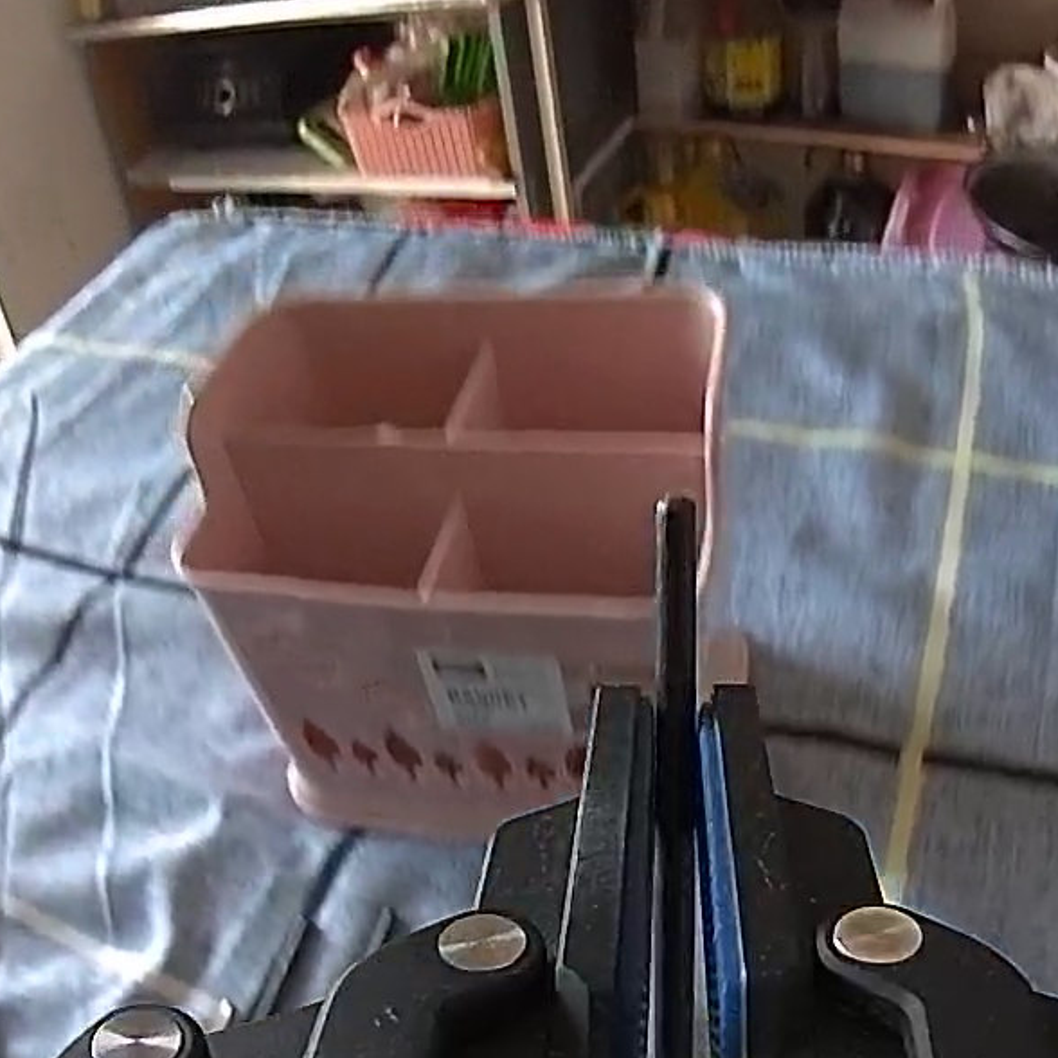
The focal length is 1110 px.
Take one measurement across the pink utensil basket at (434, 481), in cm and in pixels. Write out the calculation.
Real size ≈ 17.0 cm
Edge pixels: (437, 835), (457, 292)
Size in the image = √((457 - 437)² + (835 - 292)²) = 543 px
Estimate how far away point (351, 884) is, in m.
0.317
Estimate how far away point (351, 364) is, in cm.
33.6
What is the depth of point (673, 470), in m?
0.289
